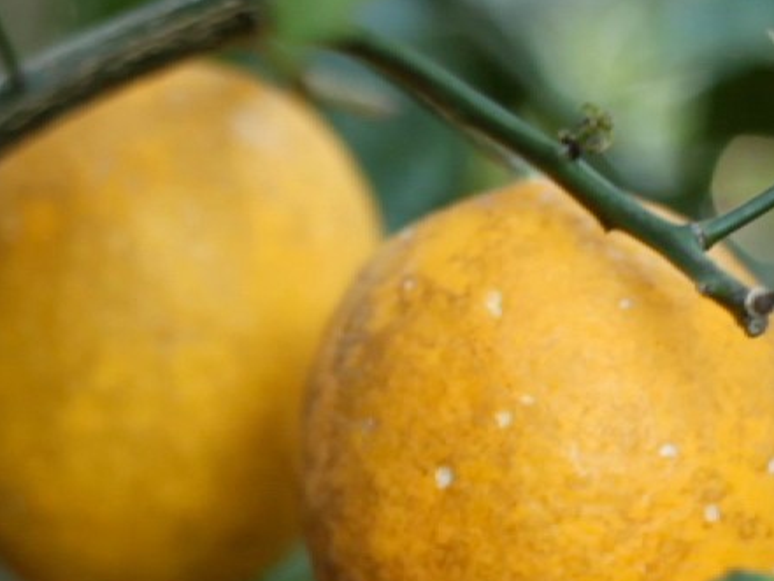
Taking its longest dimension, the lemon stem located at (560,171) measures about 63 mm.
The picture puts the ripe orange lemon located at (548,494) at a depth of 369 mm.
A gripper closing on the lemon stem located at (560,171) needs an opening of about 5 mm.
